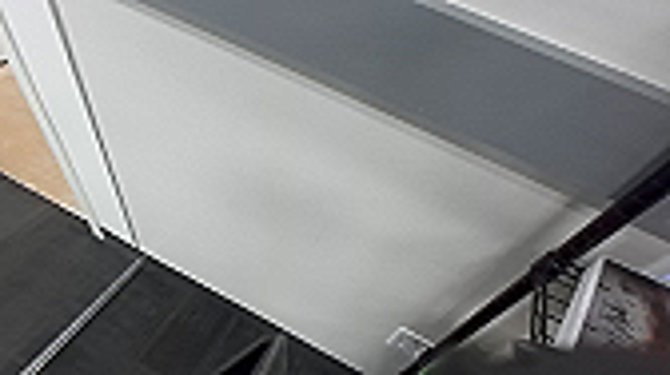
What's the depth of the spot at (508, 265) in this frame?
Depth: 59 centimetres.

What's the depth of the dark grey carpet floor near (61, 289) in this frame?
Depth: 126 centimetres.

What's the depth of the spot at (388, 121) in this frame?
Depth: 50 centimetres.

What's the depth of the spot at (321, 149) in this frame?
Depth: 60 centimetres.

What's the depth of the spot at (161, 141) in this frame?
Depth: 79 centimetres.

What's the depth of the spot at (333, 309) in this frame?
Depth: 98 centimetres.

